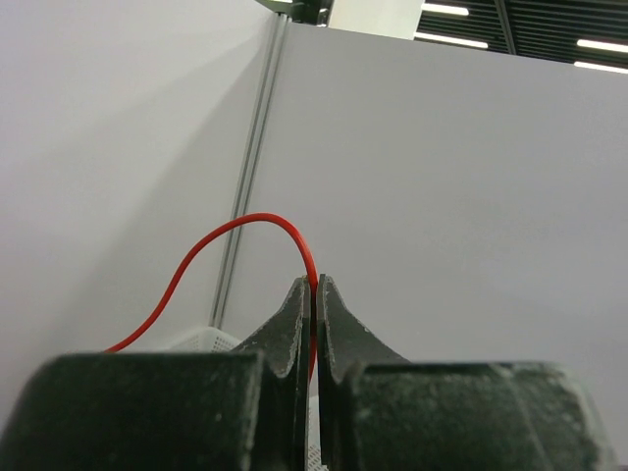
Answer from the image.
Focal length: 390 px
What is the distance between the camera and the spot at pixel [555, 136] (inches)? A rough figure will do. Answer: 26 inches.
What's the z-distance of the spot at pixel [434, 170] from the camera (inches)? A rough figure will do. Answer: 30 inches.
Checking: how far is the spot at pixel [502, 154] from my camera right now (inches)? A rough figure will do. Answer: 28 inches.
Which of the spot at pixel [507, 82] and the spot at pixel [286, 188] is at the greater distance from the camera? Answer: The spot at pixel [286, 188].
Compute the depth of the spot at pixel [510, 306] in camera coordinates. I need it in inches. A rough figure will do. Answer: 29 inches.
